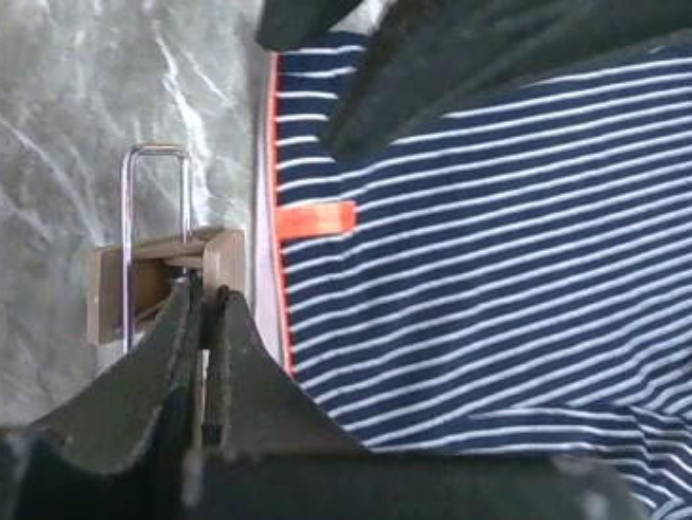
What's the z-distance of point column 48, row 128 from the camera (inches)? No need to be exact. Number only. 8
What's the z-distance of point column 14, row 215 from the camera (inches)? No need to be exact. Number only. 8
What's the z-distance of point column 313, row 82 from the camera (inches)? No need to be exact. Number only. 9
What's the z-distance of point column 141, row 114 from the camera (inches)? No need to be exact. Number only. 9
